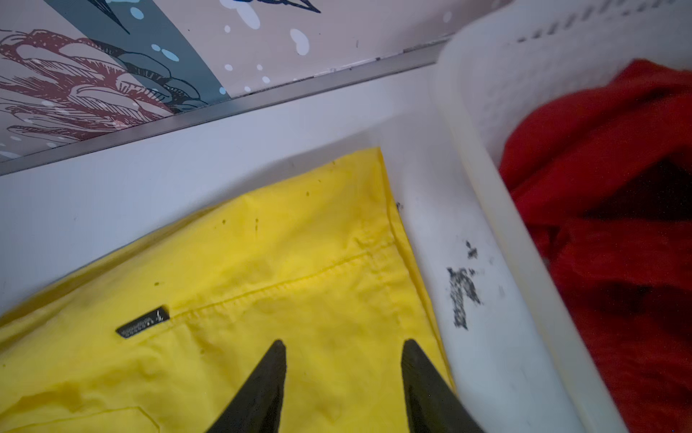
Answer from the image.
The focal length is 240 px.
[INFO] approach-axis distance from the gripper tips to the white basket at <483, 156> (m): 0.061
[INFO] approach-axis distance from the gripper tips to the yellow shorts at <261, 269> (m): 0.115
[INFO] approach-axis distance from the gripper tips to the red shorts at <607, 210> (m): 0.059
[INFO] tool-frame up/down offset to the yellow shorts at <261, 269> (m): down by 0.055
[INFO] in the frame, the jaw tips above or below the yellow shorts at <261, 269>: below
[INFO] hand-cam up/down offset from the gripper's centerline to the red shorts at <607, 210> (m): up by 0.028
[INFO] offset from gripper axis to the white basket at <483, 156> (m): right by 0.073 / up by 0.055
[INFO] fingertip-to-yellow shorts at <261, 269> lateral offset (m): left by 0.074
